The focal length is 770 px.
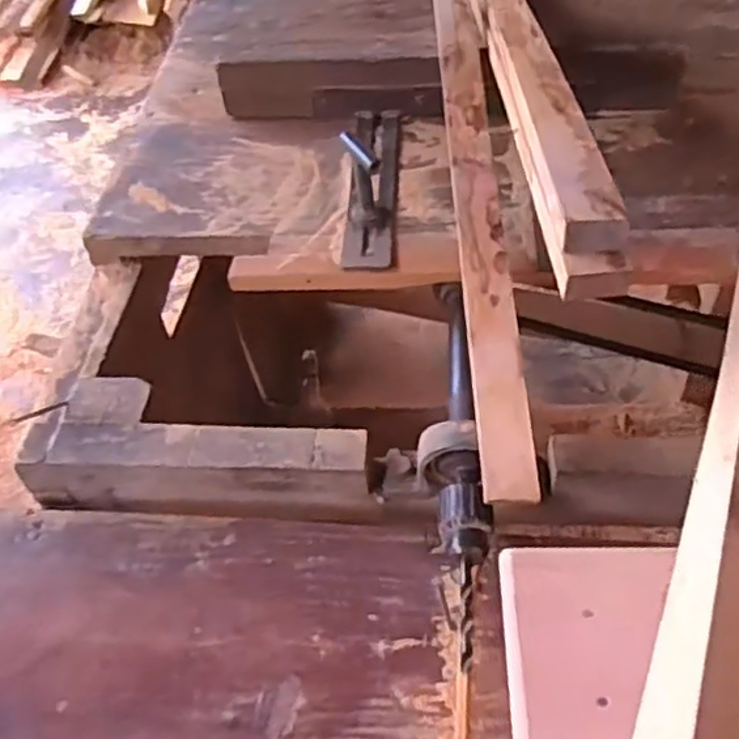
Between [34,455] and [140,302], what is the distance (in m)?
0.278

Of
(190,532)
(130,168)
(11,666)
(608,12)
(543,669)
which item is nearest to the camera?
(543,669)

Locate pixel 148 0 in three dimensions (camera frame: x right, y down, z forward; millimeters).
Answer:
(-746, -1245, 2526)

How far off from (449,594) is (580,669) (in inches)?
8.12

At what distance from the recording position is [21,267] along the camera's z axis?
2068 mm

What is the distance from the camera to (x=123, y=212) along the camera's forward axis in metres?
1.018

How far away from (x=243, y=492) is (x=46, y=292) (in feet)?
4.550

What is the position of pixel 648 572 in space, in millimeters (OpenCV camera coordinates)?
(227, 165, 635)

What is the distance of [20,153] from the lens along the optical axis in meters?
2.369

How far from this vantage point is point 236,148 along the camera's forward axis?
3.613ft

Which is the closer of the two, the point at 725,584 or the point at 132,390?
the point at 725,584

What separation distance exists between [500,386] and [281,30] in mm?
824

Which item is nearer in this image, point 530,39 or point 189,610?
point 189,610

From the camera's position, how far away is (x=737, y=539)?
0.484 metres

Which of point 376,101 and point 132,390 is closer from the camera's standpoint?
point 132,390

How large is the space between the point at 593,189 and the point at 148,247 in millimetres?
615

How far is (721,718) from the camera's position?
43.1 cm

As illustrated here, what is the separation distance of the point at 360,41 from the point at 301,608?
88.9 centimetres

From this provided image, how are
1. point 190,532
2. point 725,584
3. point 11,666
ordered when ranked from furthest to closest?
1. point 190,532
2. point 11,666
3. point 725,584

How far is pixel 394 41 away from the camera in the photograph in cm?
121.7

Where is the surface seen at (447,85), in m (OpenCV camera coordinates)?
(0.103, -0.373, 0.983)

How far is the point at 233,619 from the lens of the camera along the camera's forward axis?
80.7cm

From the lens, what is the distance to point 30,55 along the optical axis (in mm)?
2411
